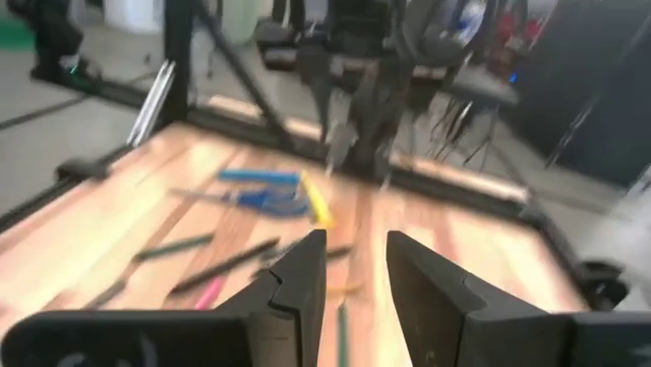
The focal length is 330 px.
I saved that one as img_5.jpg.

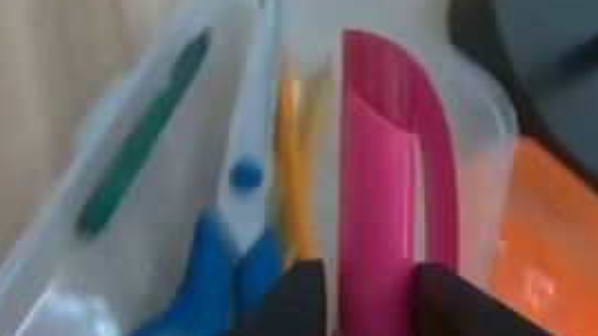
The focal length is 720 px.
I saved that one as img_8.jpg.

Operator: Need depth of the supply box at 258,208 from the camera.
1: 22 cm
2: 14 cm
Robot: 1
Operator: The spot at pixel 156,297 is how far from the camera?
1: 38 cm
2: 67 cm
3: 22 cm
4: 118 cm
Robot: 3
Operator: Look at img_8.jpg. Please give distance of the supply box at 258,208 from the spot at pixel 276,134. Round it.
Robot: 3 cm.
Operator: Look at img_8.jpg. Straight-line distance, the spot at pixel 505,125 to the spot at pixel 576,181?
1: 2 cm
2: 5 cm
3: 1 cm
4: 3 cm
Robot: 2
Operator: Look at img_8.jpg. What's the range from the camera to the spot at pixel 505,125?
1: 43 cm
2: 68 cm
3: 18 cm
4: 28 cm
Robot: 4
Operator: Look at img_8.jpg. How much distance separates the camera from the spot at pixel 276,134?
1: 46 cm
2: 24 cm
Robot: 2
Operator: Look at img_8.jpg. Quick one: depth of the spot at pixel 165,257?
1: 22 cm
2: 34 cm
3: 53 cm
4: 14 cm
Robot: 1
